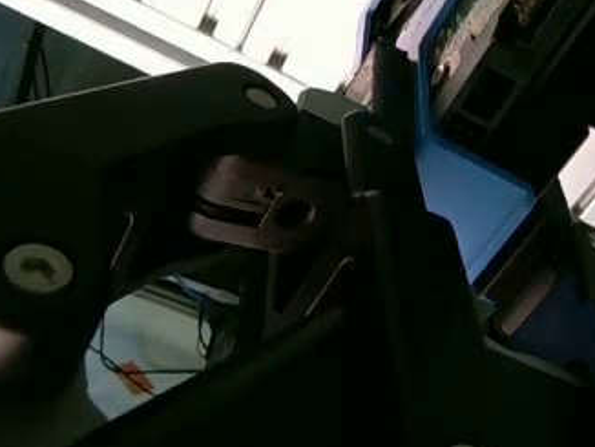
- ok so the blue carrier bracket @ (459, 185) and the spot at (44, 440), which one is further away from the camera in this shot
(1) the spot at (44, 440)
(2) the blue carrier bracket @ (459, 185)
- (2)
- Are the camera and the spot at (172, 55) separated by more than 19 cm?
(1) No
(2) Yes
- (2)
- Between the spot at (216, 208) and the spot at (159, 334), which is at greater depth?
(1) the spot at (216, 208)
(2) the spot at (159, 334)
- (2)
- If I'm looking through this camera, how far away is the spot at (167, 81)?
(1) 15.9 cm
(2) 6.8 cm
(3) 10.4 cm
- (3)
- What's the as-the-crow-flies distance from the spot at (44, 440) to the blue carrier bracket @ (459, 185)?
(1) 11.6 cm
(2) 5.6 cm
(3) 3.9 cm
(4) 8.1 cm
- (4)
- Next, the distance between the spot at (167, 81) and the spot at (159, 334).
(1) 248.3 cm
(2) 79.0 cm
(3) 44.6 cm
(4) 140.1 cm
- (4)
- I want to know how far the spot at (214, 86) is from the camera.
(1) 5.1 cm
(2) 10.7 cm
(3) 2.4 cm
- (2)
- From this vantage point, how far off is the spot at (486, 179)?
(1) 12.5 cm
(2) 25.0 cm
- (1)
